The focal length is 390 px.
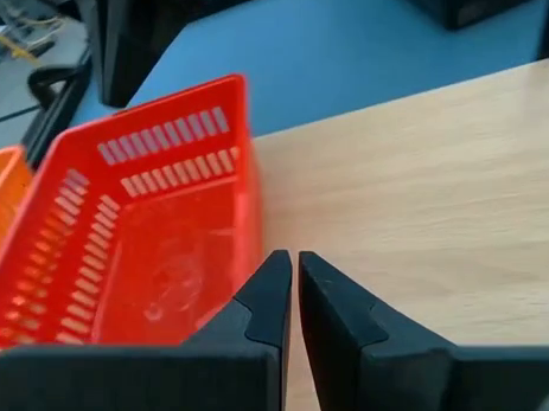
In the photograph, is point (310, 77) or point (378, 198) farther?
point (310, 77)

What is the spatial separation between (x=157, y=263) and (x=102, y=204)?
0.05 m

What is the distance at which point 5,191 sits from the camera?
19.4cm

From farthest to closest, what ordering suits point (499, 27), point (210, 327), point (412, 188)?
point (499, 27) > point (412, 188) > point (210, 327)

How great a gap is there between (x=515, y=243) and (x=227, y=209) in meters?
0.14

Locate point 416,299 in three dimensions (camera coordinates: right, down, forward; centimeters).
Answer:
(5.8, 3.8, 15.8)

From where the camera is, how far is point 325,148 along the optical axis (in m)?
0.23

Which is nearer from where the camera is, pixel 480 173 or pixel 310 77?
pixel 480 173

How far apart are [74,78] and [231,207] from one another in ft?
1.24

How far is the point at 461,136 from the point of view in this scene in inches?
8.02

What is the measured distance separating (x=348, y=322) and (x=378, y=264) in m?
0.11

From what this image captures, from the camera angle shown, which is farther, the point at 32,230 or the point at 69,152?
the point at 69,152

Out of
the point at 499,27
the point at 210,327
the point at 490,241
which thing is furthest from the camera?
the point at 499,27

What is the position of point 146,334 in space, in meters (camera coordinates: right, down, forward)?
(-0.063, 0.064, 0.185)

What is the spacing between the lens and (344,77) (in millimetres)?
325

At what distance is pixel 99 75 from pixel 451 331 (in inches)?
8.46

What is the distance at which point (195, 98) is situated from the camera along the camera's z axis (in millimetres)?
194

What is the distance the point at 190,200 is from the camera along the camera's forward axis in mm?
232

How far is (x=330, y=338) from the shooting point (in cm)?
7.4

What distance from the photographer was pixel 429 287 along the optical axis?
6.27 inches

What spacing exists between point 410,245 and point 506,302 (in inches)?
1.67

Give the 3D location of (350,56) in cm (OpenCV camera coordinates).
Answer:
(6.7, -13.2, 34.2)

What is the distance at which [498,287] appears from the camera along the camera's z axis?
151 millimetres
